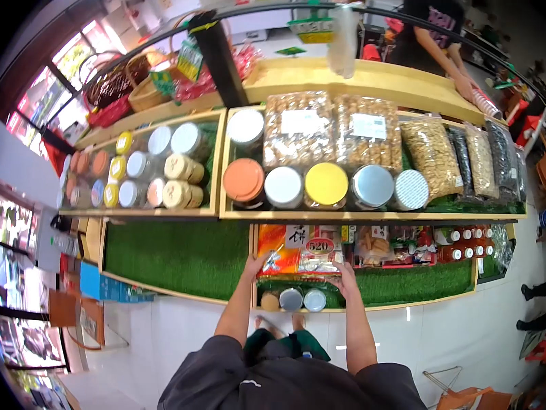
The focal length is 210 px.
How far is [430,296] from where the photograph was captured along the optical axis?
29.64 inches

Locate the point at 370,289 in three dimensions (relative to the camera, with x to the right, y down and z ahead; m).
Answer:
(0.439, 0.382, 0.824)

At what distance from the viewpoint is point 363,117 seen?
44.0cm

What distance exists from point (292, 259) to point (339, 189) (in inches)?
14.80

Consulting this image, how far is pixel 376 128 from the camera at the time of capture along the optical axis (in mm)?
435

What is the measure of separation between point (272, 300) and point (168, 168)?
588mm

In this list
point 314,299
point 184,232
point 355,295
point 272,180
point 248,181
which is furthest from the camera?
point 184,232

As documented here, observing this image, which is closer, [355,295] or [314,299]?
[355,295]

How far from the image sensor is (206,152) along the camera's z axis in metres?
0.60

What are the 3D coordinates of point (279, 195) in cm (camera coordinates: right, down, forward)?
(1.2, -1.8, 41.8)

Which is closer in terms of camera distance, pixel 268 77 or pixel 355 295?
pixel 355 295

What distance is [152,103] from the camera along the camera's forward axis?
70.8 centimetres

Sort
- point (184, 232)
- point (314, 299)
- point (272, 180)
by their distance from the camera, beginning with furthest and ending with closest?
point (184, 232) → point (314, 299) → point (272, 180)

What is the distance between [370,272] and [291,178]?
2.274 feet

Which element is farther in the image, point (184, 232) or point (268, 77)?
point (184, 232)

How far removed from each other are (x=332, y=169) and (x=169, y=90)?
0.61m

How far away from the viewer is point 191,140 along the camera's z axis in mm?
531

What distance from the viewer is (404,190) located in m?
0.43

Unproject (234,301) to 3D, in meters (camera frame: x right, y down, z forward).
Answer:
(-0.104, 0.247, 0.495)

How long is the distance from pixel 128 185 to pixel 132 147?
0.15 metres

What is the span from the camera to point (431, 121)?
0.45m

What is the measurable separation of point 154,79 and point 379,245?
1.03m

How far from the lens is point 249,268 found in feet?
2.22
